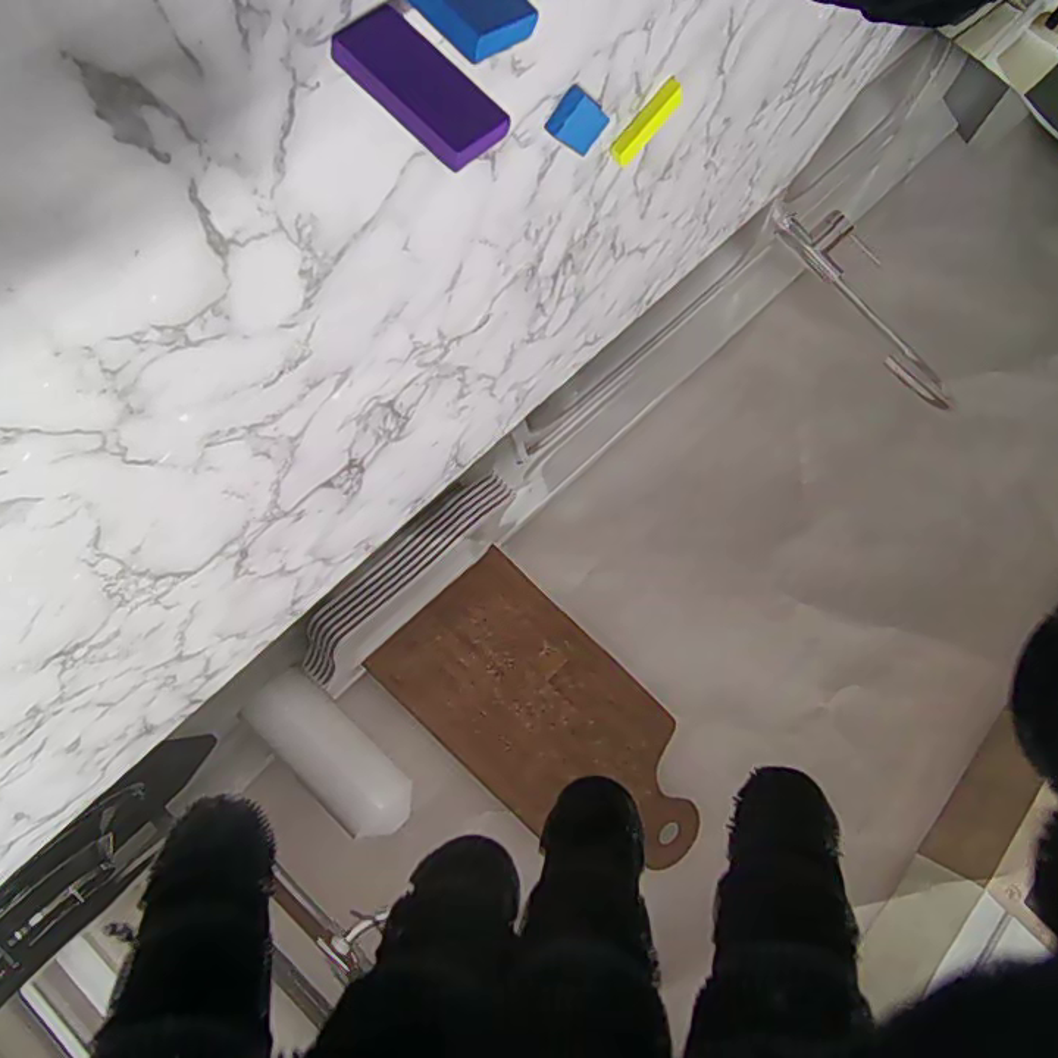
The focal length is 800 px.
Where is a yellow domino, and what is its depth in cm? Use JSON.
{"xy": [647, 121], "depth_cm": 40.1}
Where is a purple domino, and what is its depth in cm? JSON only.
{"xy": [419, 85], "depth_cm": 19.7}
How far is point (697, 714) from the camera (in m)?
0.739
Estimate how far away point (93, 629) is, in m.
0.347
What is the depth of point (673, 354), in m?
0.879
